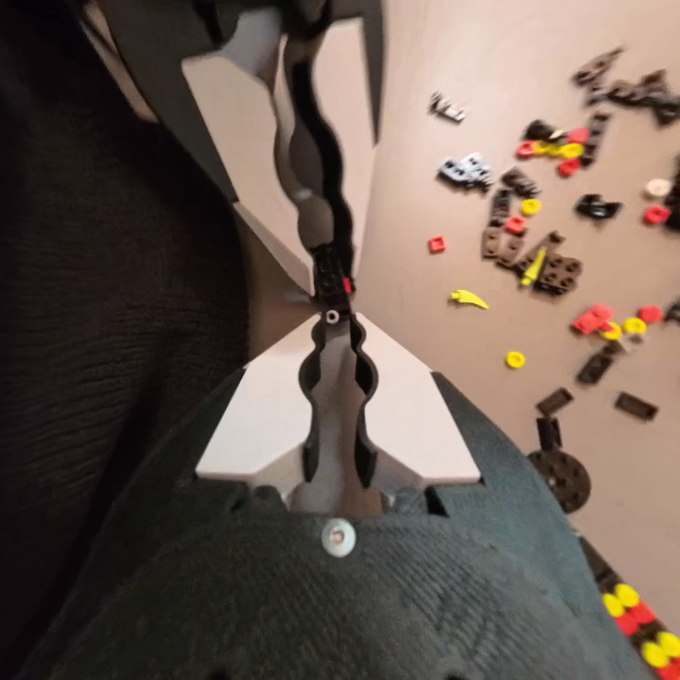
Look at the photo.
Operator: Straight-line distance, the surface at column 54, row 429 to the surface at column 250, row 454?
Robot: 99 millimetres
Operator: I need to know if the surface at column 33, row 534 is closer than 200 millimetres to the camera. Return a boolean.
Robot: true
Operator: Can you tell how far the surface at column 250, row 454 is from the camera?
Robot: 68 millimetres
